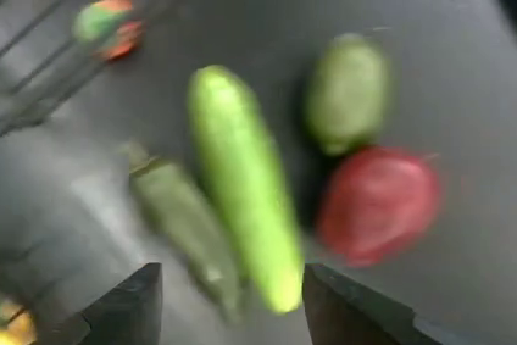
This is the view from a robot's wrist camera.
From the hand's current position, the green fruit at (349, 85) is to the right.
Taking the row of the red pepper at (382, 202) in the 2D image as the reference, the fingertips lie below it.
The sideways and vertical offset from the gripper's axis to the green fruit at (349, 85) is 7.9 cm right and 4.5 cm up.
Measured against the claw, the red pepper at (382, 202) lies right.
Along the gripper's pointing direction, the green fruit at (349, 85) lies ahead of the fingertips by 16.5 cm.
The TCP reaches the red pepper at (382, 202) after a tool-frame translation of 9.8 cm right, 2.2 cm down and 13.6 cm forward.
